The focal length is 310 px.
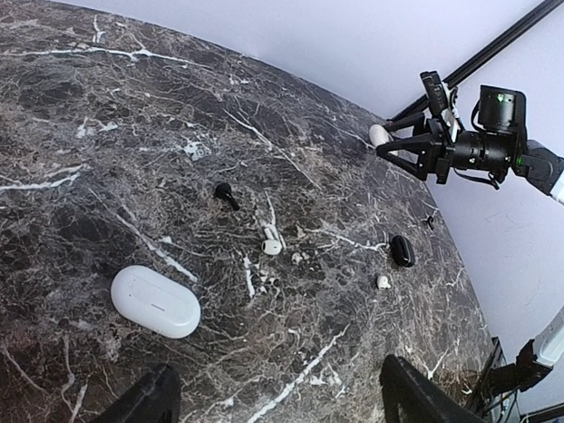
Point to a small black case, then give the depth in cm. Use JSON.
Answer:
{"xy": [402, 250], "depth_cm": 46.7}

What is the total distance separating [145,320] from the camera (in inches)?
7.22

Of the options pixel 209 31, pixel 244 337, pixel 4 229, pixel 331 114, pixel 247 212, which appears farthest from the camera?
pixel 331 114

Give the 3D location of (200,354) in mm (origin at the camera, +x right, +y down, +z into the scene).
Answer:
(-61, 108, 212)

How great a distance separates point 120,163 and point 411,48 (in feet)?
2.33

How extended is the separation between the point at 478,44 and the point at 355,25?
44.5 cm

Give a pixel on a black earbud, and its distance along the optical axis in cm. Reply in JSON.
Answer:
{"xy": [224, 192], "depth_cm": 29.7}

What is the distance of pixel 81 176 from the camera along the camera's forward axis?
0.22 metres

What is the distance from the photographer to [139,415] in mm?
59

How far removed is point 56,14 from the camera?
0.27 meters

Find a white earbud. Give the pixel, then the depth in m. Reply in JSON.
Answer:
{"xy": [270, 242], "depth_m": 0.303}

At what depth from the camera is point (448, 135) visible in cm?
36.6

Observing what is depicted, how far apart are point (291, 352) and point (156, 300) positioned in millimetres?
139

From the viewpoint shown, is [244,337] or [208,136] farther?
[208,136]

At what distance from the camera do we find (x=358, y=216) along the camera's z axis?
0.46 m

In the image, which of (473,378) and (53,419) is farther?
(473,378)

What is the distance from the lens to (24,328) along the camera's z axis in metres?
0.14

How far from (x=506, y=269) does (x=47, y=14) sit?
1084mm

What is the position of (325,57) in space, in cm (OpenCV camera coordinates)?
(9.4, -33.2, 61.4)

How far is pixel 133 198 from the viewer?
0.24 m
